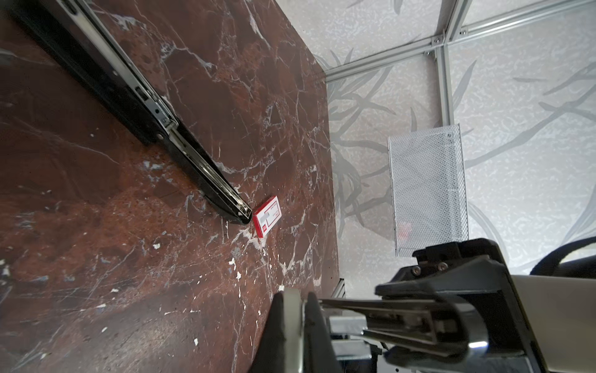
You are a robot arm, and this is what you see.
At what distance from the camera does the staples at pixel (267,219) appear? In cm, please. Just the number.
35.3

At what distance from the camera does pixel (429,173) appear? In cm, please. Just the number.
61.0

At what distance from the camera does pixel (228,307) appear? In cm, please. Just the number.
27.6

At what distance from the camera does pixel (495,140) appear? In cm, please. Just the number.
61.1

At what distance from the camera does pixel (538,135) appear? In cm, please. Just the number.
57.2

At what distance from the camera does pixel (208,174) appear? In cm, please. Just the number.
22.9

